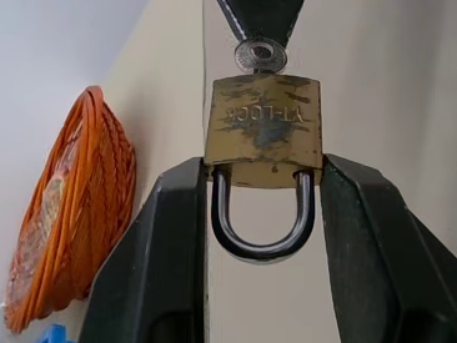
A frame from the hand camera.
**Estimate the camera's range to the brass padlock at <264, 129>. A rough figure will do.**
Close to 9 centimetres.

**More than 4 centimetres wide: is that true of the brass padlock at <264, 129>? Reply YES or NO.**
NO

